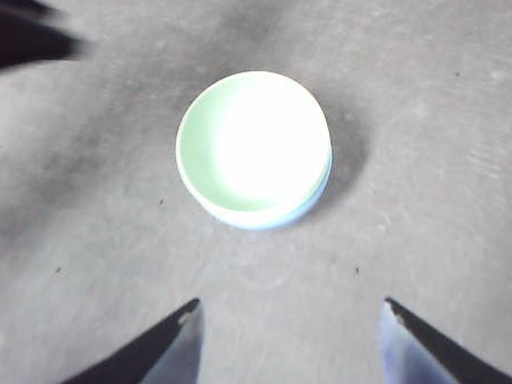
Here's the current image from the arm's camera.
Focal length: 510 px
**Operator question: is the pale green bowl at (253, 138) to the gripper's left in this view?**
yes

**Tool tip moves 20 centimeters along its heading. Still short of the pale green bowl afterwards?**
yes

